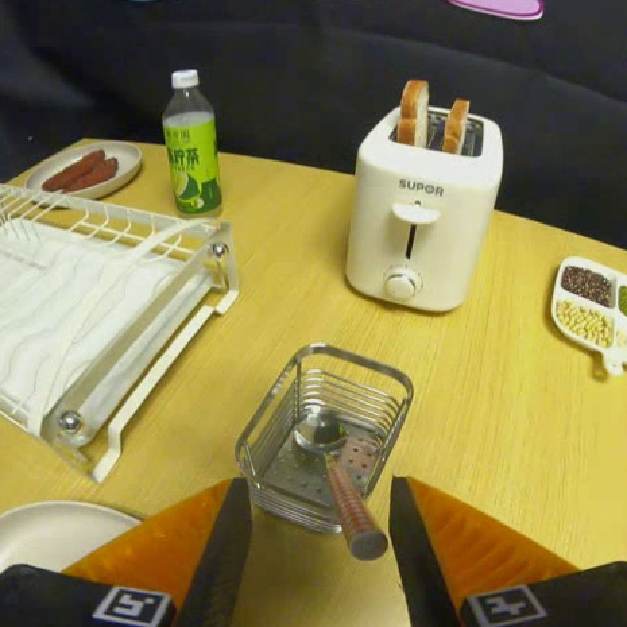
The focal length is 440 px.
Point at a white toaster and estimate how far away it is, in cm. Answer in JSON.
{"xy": [424, 189], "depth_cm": 31.2}
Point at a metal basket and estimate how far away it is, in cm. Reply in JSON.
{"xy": [335, 384], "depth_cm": 27.6}
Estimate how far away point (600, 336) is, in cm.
36.8
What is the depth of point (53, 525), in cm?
21.7
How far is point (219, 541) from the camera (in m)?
0.10
